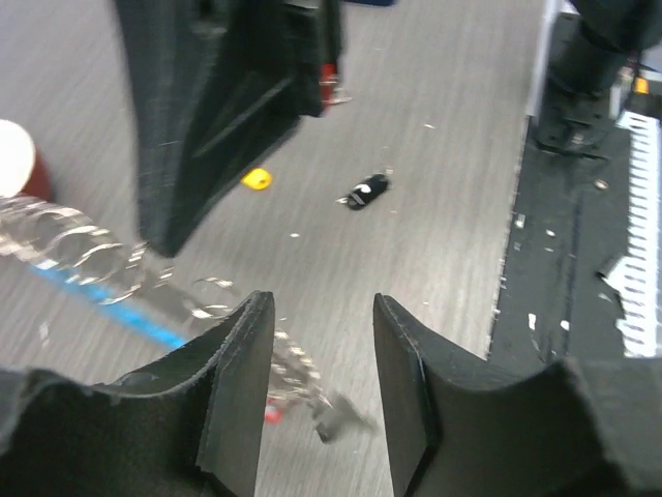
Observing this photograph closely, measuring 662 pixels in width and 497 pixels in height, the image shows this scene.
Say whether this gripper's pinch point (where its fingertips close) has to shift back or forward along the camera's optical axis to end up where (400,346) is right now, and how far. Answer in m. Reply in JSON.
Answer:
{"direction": "back", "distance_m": 0.055}

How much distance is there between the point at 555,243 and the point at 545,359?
0.108m

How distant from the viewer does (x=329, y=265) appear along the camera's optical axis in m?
0.372

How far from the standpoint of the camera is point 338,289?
36.2 cm

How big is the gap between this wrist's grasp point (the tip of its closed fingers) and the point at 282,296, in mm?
217

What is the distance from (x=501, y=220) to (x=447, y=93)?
0.530 feet

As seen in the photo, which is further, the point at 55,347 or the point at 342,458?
the point at 55,347

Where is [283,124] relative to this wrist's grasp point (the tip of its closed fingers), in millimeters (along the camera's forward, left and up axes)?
(21, 17, 71)

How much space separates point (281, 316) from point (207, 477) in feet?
0.934

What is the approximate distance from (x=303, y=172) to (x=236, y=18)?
0.956 ft

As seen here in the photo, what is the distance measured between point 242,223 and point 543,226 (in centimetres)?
28.5

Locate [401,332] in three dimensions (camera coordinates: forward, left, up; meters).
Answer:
(0.101, -0.017, -0.020)

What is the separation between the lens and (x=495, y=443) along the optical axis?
5.0 centimetres

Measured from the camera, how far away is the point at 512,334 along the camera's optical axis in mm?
340

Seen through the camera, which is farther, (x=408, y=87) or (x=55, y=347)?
(x=408, y=87)

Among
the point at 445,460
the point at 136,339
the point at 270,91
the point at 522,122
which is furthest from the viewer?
the point at 522,122

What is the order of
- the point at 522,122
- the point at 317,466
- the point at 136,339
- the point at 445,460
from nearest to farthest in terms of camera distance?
1. the point at 445,460
2. the point at 317,466
3. the point at 136,339
4. the point at 522,122

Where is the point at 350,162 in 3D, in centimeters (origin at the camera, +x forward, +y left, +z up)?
(41.6, -1.9, 9.1)

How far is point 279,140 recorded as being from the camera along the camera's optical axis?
0.172 metres

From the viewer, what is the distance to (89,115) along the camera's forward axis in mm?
457

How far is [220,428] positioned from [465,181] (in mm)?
375

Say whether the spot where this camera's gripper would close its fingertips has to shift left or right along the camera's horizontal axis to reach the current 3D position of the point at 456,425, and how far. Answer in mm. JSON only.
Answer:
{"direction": "right", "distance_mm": 21}

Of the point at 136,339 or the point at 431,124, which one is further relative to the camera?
the point at 431,124

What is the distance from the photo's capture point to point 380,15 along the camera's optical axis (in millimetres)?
502

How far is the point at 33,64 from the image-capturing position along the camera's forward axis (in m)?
0.492

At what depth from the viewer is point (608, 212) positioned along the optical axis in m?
0.380

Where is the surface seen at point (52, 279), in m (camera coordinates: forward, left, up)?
(0.378, 0.263, -0.027)
